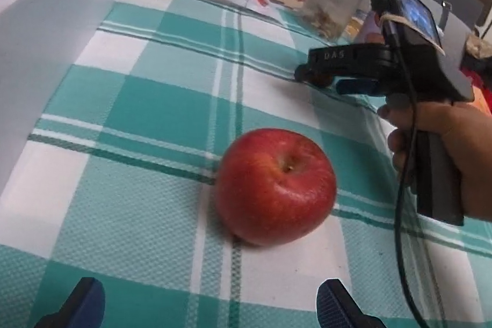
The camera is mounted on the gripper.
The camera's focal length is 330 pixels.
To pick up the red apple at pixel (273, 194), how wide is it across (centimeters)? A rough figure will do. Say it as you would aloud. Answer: six centimetres
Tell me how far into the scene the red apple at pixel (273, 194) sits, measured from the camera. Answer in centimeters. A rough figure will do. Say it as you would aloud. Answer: sixteen centimetres
